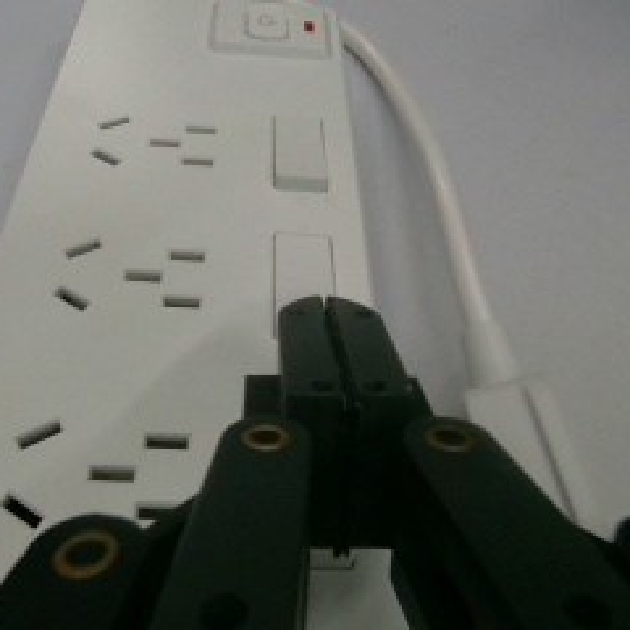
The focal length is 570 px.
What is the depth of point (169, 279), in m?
0.12
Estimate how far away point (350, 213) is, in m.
0.14
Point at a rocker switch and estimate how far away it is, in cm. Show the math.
Location: (305, 271)
Edge pixels: (274, 279), (334, 279)
Size in the image = 334 - 274 = 60 px
Real size ≈ 1.4 cm
Depth = focal length × real size / size in the image = 570 × 1.4 / 60 = 13.3 cm
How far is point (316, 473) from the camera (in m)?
0.08
